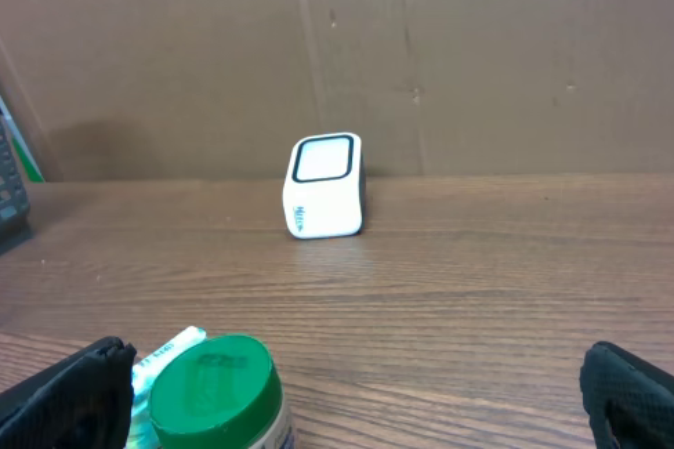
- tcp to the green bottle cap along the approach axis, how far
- 9.1cm
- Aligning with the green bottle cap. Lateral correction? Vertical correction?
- Left 7.9cm / down 11.5cm
